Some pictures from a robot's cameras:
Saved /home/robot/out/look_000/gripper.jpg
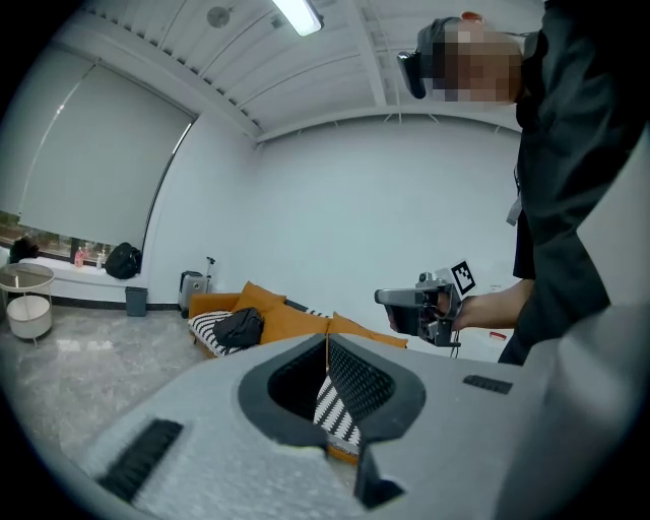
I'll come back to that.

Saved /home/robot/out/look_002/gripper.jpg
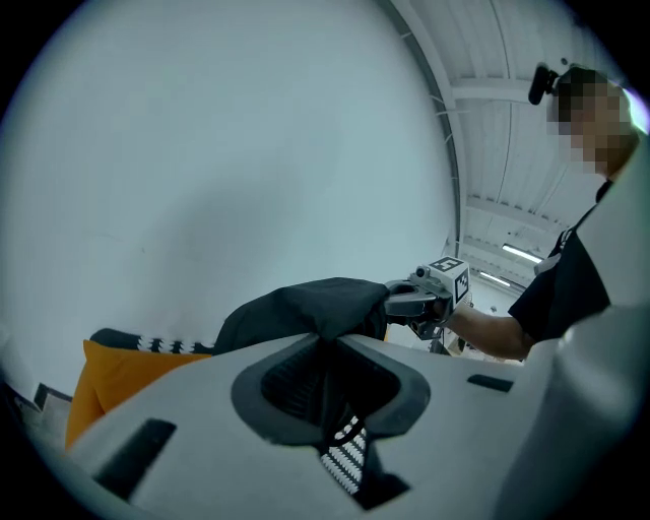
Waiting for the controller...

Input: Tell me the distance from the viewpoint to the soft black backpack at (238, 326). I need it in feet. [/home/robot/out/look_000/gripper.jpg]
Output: 3.1 feet
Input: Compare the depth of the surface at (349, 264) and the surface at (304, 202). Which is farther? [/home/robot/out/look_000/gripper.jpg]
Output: the surface at (304, 202)
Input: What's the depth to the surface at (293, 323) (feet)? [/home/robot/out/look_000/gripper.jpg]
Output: 3.7 feet
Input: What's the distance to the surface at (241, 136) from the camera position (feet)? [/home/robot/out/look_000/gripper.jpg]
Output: 5.9 feet
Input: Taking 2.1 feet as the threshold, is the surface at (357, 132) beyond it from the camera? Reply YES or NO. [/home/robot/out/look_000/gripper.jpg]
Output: YES
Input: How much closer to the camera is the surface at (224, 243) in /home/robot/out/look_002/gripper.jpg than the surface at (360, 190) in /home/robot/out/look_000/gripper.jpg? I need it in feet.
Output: 3.1 feet
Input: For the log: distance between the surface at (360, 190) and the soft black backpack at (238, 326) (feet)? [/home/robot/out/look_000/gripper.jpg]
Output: 4.9 feet
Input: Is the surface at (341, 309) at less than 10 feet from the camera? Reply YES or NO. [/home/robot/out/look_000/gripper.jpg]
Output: YES
